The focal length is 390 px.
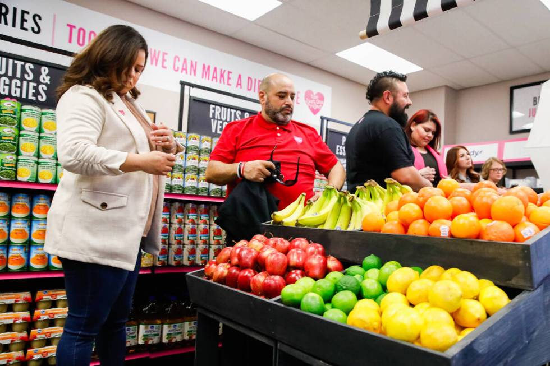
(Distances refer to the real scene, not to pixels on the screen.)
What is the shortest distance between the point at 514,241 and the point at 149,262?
234 cm

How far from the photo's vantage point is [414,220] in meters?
1.31

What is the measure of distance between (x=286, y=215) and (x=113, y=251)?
0.85 metres

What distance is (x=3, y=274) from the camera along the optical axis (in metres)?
2.25

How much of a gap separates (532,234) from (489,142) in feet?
19.4

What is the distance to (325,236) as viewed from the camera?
1.51m

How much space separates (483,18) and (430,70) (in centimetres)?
175

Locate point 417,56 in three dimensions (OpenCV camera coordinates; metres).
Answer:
(2.14, -1.90, 5.87)

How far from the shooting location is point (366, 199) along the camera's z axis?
1.97 meters

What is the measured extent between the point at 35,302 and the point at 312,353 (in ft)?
7.30

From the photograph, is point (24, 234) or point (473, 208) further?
point (24, 234)

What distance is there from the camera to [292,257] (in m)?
1.36

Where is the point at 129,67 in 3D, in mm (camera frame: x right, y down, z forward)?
(-603, -479, 1615)

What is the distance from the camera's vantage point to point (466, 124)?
23.5 feet

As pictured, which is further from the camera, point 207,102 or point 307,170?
point 207,102

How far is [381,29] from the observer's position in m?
3.19

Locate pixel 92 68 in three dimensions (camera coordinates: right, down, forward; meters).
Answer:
(-0.74, -0.47, 1.59)

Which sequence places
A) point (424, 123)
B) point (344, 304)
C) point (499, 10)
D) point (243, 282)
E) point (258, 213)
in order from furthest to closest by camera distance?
point (499, 10) → point (424, 123) → point (258, 213) → point (243, 282) → point (344, 304)

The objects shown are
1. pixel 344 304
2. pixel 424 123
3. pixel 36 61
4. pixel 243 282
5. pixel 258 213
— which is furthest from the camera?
pixel 424 123

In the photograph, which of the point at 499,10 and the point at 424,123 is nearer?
the point at 424,123

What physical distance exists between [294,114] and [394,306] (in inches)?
212

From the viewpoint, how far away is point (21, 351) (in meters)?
2.34

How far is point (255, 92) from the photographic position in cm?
576
